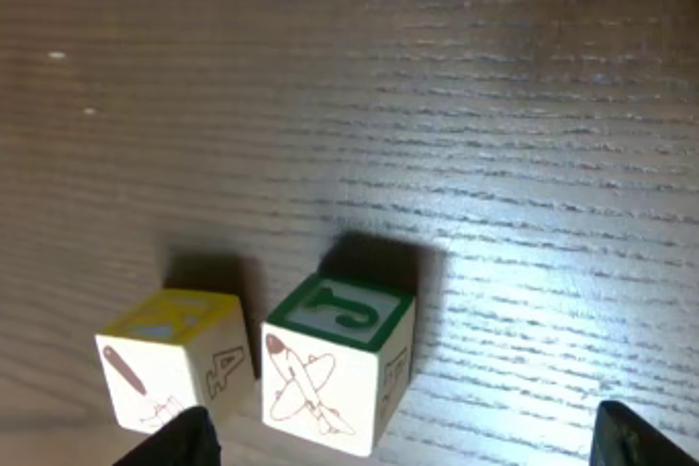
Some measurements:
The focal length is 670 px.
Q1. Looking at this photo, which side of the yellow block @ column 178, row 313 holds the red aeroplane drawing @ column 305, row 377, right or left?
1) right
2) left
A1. 1

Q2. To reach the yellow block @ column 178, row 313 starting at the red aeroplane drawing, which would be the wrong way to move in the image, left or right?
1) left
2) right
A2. 2

